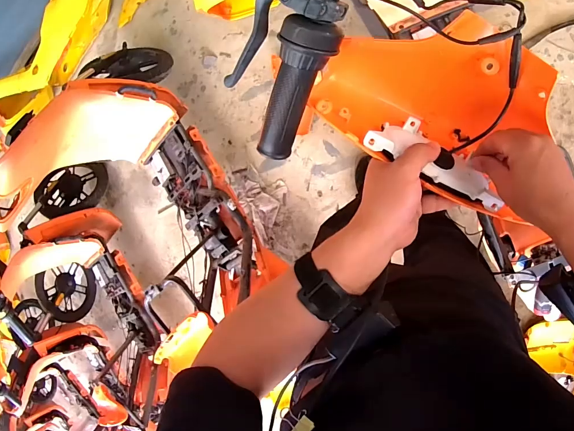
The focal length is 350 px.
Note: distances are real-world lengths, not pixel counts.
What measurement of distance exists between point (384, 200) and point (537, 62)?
21.1cm

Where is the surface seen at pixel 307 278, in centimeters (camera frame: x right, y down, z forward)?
(1.7, 5.5, 30.5)

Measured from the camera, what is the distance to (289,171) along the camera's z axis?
1.29 m

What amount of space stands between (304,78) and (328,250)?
0.501 ft

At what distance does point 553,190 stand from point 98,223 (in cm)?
161.7

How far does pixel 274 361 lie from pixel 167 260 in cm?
140.6

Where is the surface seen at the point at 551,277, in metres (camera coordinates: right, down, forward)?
(0.261, 0.061, 0.275)

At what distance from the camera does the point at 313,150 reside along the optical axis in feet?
4.16

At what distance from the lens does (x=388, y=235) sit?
0.977ft

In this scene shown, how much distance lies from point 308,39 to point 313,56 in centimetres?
1.7

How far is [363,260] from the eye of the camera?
0.29 m

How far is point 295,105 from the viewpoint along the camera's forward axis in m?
0.31

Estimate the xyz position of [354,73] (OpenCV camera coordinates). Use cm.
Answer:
(6.5, -15.2, 35.1)

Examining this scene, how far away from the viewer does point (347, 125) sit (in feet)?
1.13

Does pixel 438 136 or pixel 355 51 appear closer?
pixel 355 51

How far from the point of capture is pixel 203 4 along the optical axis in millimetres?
1027

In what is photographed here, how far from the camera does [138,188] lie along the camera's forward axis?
150.8 cm

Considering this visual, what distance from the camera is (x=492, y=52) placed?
0.29m

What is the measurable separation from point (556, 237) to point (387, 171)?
164 mm
